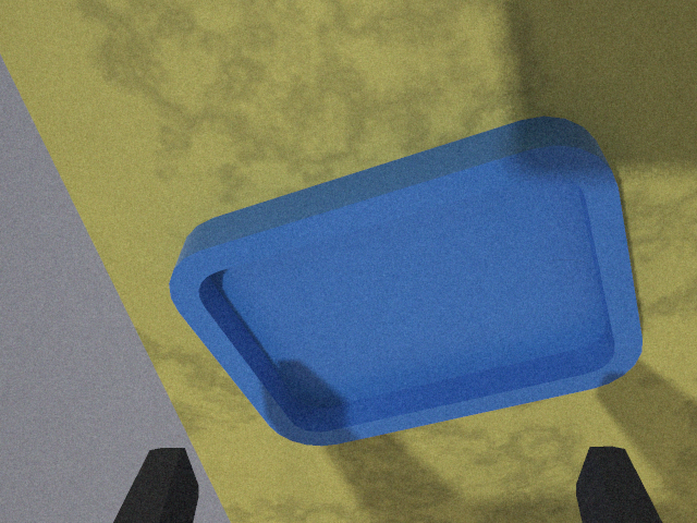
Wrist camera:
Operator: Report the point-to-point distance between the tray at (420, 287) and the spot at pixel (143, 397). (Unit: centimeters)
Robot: 8.7 centimeters.
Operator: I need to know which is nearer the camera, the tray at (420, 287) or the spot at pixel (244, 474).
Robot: The tray at (420, 287).
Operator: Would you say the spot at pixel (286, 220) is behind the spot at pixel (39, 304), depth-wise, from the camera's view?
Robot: No.
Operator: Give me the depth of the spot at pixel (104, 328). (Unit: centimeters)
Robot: 16.1 centimeters.
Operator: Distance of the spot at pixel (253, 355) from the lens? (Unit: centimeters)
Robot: 15.2 centimeters.
